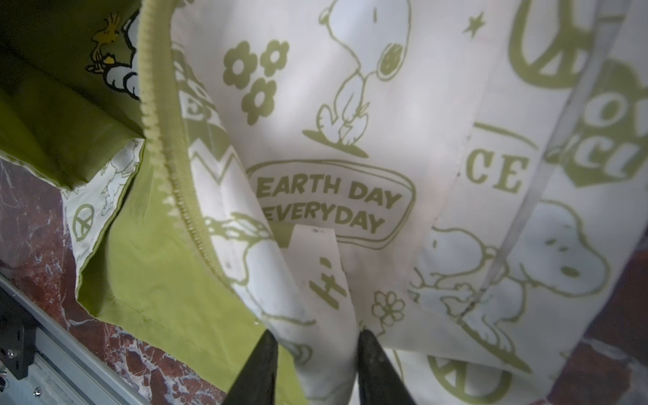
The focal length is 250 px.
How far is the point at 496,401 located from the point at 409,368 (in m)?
0.033

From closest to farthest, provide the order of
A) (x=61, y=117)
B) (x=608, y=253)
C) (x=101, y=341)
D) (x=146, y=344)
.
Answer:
(x=608, y=253) < (x=61, y=117) < (x=146, y=344) < (x=101, y=341)

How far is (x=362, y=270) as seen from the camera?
4.41 inches

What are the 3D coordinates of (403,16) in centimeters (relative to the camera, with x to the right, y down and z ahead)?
(2.7, -6.1, 8.7)

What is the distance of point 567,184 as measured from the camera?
7.5cm

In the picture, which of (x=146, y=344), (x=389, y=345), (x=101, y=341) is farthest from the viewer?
(x=101, y=341)

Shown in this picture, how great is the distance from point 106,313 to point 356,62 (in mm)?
272

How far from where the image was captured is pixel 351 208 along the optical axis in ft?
0.359

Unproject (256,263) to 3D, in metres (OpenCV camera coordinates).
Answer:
(-0.020, 0.017, 0.071)

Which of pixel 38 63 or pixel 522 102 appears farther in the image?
pixel 38 63

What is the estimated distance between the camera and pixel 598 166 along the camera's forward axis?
71mm

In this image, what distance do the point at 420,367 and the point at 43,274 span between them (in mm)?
376

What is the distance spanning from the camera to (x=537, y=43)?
7.1cm

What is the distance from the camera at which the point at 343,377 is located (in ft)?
0.266

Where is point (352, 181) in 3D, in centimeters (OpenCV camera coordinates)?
(1.2, -0.8, 10.6)

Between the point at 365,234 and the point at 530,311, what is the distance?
0.198ft

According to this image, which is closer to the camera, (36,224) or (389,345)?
(389,345)

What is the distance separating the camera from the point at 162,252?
18.4cm

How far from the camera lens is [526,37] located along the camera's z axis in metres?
0.072

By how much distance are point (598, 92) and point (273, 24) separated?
0.334ft

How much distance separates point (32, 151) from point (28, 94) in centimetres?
6.4

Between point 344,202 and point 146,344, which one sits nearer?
point 344,202

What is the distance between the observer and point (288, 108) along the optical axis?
0.098 m
